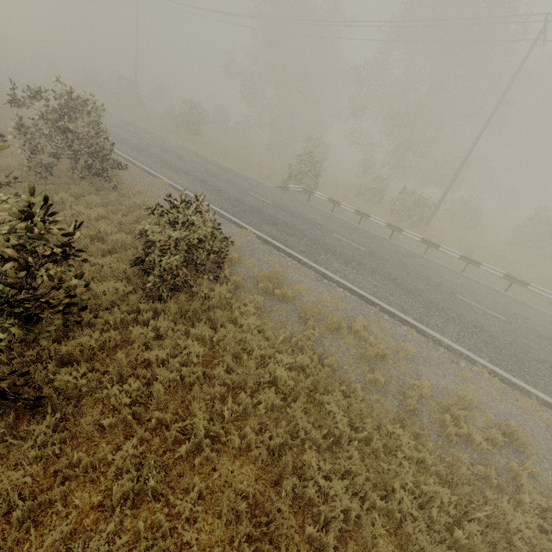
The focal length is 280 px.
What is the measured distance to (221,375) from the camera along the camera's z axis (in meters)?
5.52

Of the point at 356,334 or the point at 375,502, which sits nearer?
the point at 375,502

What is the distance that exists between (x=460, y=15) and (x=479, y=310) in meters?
23.7

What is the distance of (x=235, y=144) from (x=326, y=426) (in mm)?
32248

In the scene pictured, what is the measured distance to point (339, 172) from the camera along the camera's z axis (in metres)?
32.9

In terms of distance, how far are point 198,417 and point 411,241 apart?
54.3 feet

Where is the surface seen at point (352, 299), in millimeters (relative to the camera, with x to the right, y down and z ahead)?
(2582, 802, 9336)

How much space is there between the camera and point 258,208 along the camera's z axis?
1419 cm

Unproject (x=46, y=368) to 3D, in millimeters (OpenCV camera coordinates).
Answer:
(-4167, 1681, 5004)

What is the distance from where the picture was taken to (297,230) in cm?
1286

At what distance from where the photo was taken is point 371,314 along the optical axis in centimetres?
887

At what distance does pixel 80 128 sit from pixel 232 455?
12.1 metres

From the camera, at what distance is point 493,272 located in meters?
13.4

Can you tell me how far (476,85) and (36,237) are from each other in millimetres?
33424

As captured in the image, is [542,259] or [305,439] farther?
[542,259]

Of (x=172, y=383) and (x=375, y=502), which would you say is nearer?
(x=375, y=502)

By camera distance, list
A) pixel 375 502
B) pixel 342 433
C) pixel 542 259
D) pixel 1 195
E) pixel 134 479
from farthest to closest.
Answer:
1. pixel 542 259
2. pixel 342 433
3. pixel 375 502
4. pixel 1 195
5. pixel 134 479

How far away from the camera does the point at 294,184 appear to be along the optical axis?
850 inches

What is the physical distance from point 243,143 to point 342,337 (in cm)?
3198

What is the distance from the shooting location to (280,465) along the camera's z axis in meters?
4.18

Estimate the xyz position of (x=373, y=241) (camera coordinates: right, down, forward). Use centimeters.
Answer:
(505, -182, 1437)

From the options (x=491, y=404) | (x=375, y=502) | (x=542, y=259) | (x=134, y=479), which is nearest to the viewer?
(x=134, y=479)

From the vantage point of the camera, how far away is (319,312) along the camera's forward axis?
26.9ft
